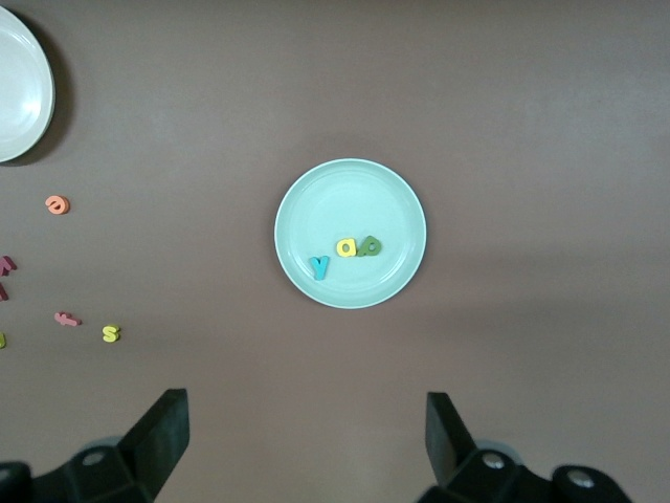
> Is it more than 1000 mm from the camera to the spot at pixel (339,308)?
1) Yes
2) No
2)
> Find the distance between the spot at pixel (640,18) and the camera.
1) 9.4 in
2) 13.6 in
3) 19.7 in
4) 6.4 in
3)
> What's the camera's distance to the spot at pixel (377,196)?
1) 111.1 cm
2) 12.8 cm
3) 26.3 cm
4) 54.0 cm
4)
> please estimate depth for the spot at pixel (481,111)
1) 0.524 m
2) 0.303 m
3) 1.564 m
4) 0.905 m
1)
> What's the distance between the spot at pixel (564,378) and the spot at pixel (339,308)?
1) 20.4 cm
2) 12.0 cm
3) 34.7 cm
3)
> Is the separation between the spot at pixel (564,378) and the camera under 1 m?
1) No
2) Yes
2)
